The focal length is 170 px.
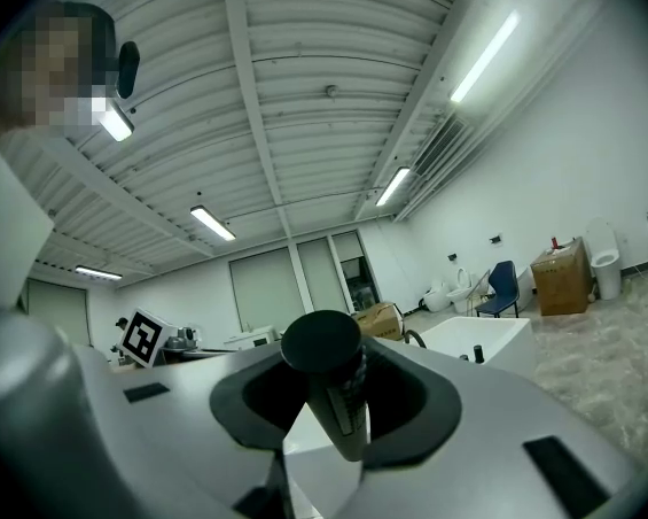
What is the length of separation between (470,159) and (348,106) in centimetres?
239.0

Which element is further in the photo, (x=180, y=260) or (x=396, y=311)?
(x=180, y=260)

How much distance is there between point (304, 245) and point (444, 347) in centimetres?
376.0

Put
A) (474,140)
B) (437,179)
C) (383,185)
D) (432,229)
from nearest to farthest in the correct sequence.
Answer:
(474,140), (437,179), (383,185), (432,229)

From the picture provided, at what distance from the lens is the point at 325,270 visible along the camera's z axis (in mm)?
4334

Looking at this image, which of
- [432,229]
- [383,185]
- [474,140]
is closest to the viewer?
[474,140]

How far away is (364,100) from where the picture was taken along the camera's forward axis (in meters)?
1.441

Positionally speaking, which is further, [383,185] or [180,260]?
[180,260]

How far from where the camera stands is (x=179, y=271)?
3873mm

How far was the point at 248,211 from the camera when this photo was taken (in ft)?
9.894

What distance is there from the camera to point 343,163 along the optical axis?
2.465 m

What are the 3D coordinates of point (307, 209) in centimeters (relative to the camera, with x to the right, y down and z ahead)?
(-34.5, -104.7, 356.5)

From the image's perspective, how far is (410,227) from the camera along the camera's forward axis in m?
4.587

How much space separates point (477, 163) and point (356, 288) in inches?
149.69

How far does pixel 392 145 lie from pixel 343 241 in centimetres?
283.9

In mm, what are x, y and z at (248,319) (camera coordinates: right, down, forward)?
(-1807, 1426, 3887)

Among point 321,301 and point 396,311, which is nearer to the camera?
point 396,311

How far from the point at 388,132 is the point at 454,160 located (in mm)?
1286

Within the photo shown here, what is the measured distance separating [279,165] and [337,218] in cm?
236.2

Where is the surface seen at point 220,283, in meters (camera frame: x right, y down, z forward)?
(-2.531, 0.579, 3.957)

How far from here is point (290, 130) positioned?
1665 millimetres

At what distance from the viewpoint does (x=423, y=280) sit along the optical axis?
420.0 centimetres

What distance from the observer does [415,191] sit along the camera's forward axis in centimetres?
346.8
